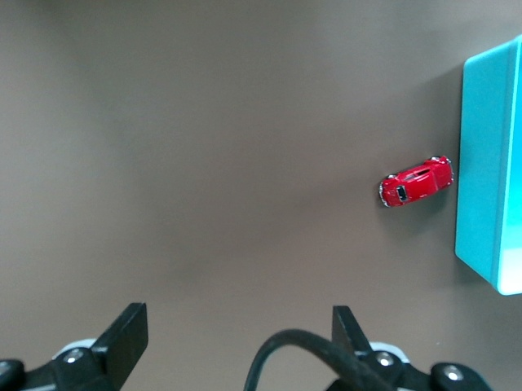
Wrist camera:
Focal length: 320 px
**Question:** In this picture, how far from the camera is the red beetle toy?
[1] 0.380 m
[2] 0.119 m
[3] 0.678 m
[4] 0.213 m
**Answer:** 1

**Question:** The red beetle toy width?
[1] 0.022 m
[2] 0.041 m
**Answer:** 2

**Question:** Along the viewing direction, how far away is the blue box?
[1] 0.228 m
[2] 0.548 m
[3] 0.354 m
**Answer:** 3

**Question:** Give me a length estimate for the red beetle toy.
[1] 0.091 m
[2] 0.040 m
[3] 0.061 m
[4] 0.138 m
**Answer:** 1

